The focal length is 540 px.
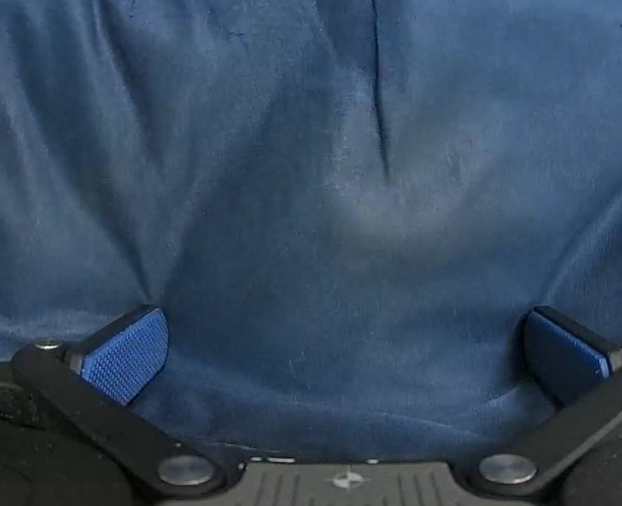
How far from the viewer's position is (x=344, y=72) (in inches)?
4.58

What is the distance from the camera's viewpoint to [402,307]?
11.4 centimetres

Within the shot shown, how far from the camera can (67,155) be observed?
0.376 ft

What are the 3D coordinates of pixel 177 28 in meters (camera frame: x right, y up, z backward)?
(-0.031, 0.051, -0.116)

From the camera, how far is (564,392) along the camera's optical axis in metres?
0.094

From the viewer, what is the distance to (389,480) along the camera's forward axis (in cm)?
6.0

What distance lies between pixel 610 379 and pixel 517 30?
0.285 feet

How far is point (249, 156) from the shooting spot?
0.379 feet

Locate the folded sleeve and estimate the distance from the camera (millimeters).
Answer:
(329, 113), 116 millimeters

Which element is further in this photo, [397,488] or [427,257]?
[427,257]

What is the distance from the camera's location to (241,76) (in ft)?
0.380

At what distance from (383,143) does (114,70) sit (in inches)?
2.52

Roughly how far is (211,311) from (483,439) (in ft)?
0.207

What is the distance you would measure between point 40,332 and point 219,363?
41mm

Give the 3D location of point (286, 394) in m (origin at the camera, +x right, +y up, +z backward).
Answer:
(-0.005, -0.030, -0.112)

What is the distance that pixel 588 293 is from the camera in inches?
4.51

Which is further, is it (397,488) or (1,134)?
(1,134)
